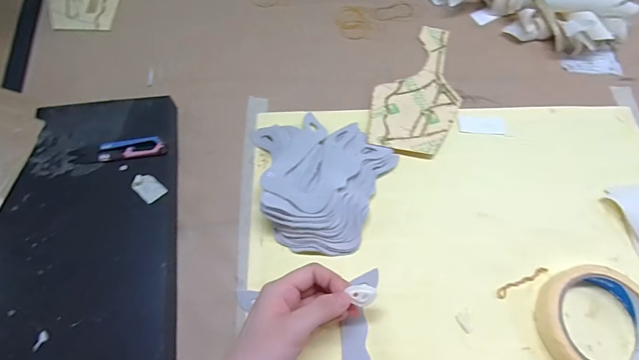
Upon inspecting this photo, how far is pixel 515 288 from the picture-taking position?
345mm

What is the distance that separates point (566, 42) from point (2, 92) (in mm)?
652

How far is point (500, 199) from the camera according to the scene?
14.94 inches

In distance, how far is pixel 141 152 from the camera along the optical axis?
0.368 m

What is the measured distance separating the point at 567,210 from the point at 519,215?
0.167 feet

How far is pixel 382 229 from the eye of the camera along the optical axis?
0.368 m

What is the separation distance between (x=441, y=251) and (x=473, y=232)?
38 mm

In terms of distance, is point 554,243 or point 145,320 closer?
point 145,320

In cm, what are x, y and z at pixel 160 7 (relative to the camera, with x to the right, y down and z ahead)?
(-21.4, -23.2, 49.4)

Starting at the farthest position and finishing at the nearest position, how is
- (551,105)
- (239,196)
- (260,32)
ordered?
(260,32) > (551,105) > (239,196)

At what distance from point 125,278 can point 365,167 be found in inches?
9.78

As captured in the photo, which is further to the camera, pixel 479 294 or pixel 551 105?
pixel 551 105

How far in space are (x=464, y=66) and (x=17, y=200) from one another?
1.652ft

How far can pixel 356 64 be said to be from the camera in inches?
18.25

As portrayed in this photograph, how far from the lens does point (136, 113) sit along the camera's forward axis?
397 millimetres

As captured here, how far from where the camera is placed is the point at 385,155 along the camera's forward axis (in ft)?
1.299

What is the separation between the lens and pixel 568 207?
0.376 m

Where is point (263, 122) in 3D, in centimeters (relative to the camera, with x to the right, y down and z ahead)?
(-6.5, -6.6, 42.1)

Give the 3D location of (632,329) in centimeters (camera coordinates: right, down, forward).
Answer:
(28.0, 13.3, 32.8)

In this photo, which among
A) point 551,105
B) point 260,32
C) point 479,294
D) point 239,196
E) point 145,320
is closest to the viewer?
point 145,320

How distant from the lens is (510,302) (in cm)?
33.9

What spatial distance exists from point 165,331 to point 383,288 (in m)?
0.197

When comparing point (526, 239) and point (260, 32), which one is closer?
point (526, 239)
